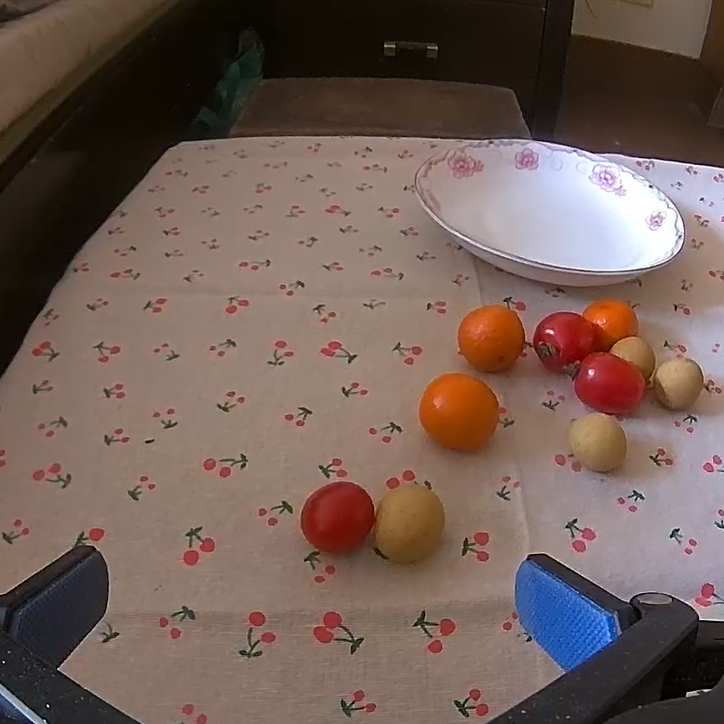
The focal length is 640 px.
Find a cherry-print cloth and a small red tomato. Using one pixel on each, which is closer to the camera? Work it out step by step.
Cherry-print cloth: at (244, 341), depth: about 34.3 cm
Small red tomato: at (339, 510), depth: about 24.5 cm
Comparison: 24.5 < 34.3
Answer: small red tomato
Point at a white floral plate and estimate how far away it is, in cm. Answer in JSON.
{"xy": [556, 214], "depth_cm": 42.4}
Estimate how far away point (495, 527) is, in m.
0.261
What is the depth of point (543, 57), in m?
0.941
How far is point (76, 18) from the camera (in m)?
0.421
